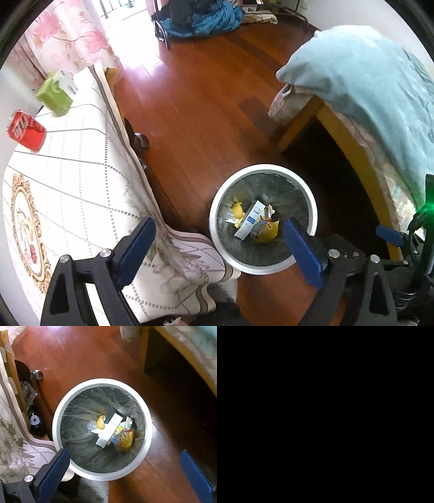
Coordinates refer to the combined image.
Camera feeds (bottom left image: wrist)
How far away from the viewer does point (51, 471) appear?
0.08 metres

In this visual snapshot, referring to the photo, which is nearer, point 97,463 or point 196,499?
point 97,463

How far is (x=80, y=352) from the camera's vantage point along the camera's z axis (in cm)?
65.2

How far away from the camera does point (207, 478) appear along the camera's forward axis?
0.189ft

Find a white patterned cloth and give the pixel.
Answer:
(3,438)

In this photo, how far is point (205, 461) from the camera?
0.46m

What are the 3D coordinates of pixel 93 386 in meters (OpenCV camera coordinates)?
(-0.039, -0.069, 0.331)

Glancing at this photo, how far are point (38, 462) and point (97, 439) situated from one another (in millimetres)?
284

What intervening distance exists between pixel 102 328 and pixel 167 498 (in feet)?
3.11

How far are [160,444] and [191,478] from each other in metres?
0.48

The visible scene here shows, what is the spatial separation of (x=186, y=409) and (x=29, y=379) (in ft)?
2.61

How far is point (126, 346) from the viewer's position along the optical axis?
607mm

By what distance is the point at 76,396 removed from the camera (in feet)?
1.12

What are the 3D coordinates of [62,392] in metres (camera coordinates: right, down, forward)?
(-0.234, -0.110, 0.639)

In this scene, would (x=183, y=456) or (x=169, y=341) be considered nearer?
(x=183, y=456)

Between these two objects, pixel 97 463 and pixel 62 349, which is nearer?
pixel 97 463

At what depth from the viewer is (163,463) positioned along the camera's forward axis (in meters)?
0.51

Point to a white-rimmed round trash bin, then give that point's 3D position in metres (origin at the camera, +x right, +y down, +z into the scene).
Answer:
[56,414], at (-0.135, 0.001, 0.330)

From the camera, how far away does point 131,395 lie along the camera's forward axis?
0.30 m

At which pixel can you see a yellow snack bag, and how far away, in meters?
(124,437), 0.444 meters
